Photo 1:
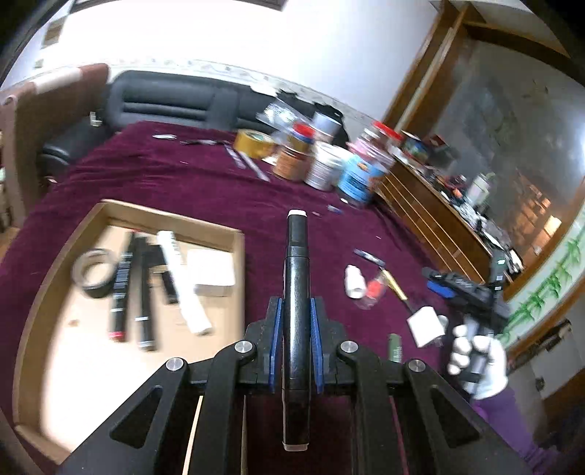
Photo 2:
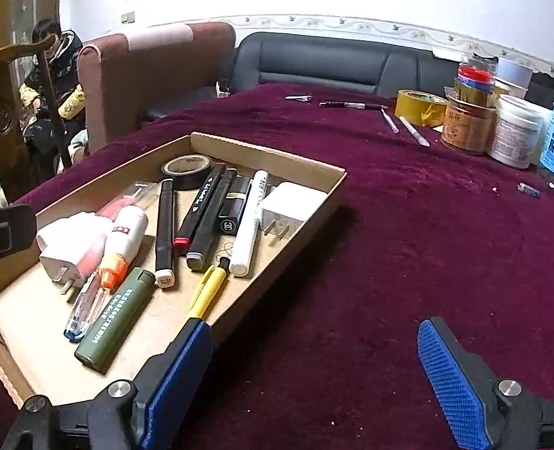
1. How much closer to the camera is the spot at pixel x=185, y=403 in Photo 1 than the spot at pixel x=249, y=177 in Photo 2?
298 millimeters.
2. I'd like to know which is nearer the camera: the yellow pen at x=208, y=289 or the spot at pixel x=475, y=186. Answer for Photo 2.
The yellow pen at x=208, y=289.
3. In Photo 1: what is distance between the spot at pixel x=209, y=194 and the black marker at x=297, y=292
About 318 millimeters.
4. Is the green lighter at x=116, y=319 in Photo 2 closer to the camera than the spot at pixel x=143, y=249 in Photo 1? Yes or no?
Yes.
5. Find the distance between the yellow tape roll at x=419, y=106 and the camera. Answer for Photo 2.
About 537 millimeters.
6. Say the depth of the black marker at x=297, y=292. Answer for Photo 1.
About 120 millimeters.
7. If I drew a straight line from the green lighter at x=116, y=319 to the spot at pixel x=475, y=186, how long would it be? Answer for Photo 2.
About 408 millimeters.
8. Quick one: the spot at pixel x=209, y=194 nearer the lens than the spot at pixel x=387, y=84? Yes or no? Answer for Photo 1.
Yes.
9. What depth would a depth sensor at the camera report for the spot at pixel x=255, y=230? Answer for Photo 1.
About 355 millimeters.
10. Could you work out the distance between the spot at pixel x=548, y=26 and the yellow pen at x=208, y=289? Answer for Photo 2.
About 1915 millimeters.
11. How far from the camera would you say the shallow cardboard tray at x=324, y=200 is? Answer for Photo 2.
About 250 millimeters.
